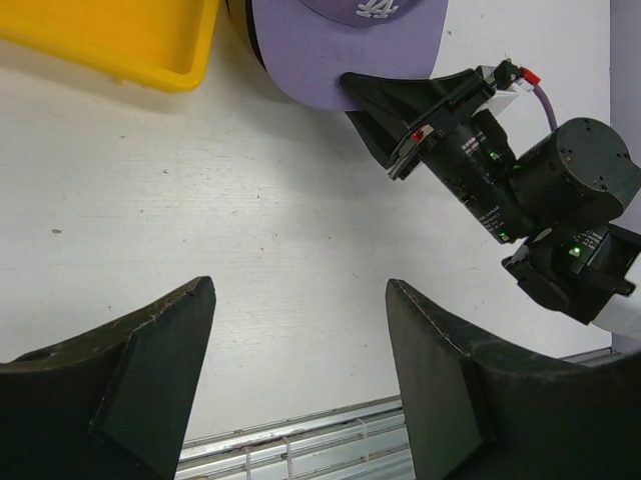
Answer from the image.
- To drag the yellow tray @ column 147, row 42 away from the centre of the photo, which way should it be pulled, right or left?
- left
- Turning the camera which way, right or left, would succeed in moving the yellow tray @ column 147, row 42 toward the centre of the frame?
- left
